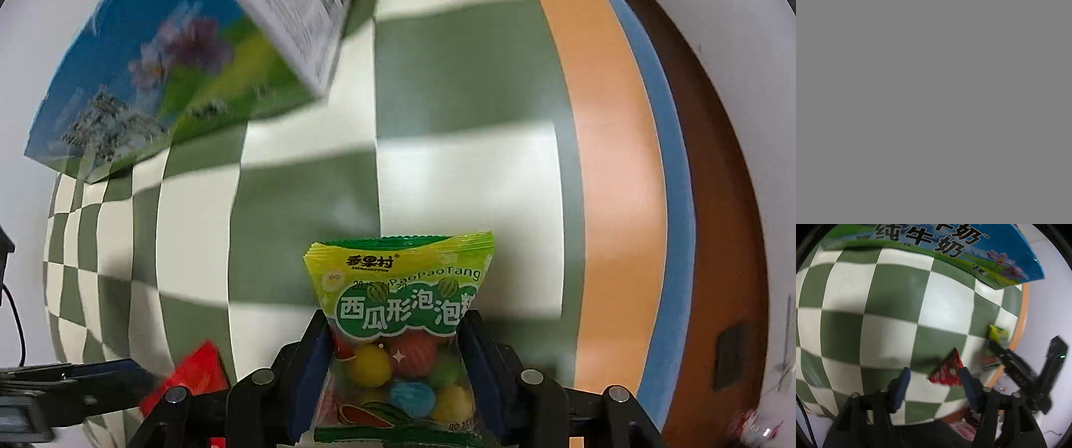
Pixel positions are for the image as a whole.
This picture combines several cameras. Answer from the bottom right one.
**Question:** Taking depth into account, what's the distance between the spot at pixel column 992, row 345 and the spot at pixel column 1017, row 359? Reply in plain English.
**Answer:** In the real scene, the spot at pixel column 992, row 345 and the spot at pixel column 1017, row 359 are separated by 6.6 cm, point to point.

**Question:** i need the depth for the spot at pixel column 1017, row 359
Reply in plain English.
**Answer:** The spot at pixel column 1017, row 359 sits 15.5 cm from the camera.

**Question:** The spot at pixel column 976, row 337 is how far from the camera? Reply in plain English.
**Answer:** The camera is separated from the spot at pixel column 976, row 337 by 20.3 cm.

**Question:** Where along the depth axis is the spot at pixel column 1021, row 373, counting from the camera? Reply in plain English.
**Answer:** Seen from the camera, the spot at pixel column 1021, row 373 lies at a depth of 13.0 cm.

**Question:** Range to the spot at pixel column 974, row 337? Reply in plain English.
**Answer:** The spot at pixel column 974, row 337 appears at a camera distance of 20.1 cm.

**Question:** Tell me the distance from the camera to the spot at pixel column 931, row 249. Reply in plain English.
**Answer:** From where the picture was taken, the spot at pixel column 931, row 249 is about 9.9 cm away.

